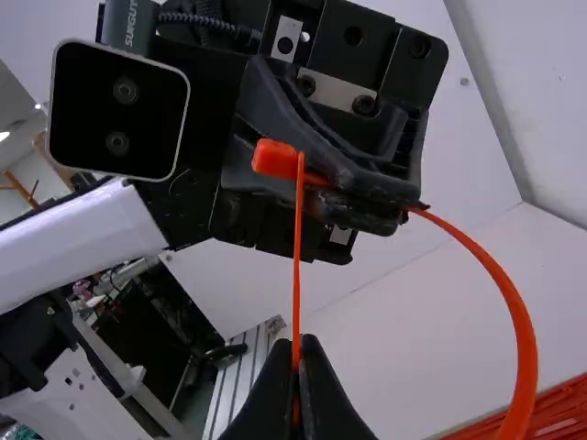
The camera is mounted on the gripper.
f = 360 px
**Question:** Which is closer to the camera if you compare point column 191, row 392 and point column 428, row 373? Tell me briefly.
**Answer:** It's point column 428, row 373.

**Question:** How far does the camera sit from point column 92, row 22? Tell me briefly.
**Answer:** Depth: 65.4 cm.

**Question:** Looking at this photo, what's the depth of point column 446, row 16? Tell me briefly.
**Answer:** About 67.0 cm.

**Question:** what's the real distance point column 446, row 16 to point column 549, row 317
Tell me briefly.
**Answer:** Somewhere around 55.7 cm.

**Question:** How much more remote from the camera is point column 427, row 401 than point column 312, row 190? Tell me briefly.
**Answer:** Roughly 45.2 cm farther from the camera.

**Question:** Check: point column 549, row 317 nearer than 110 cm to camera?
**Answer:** Yes.

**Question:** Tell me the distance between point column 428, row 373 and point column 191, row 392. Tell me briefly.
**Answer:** I'd say 192.2 cm.

